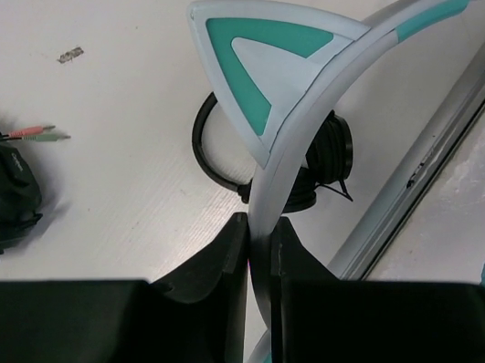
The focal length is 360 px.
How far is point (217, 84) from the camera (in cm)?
10.7
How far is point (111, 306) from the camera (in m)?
0.033
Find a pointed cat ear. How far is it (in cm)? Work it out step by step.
Position in the image: (263, 50)
Endpoints: (192, 3), (306, 90)
Apparent span = sqrt((306 - 192)^2 + (90 - 3)^2) = 143 px
Actual span ≈ 4.0 cm
Depth = focal length * actual span / apparent span = 360 * 4.0 / 143 = 10.1 cm
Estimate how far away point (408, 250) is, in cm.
40.3
